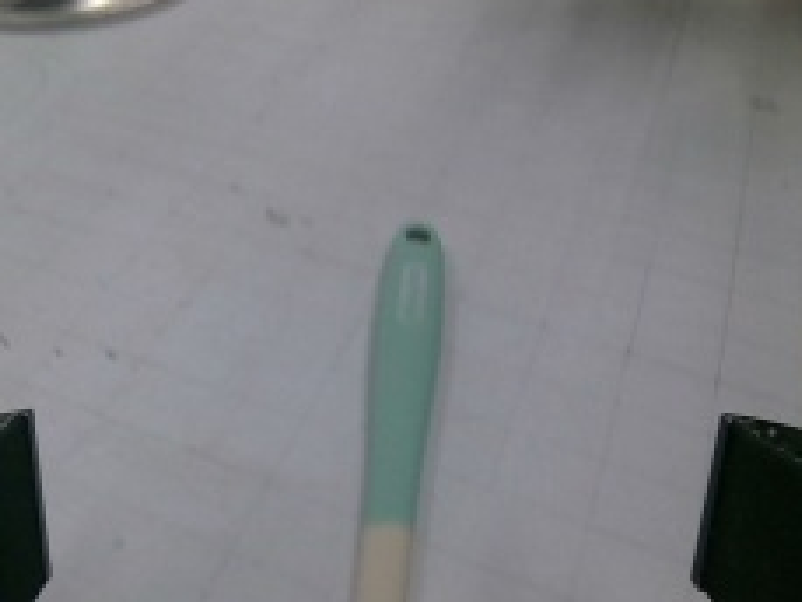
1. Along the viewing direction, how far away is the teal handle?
221 mm.
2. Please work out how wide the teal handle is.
17 mm.
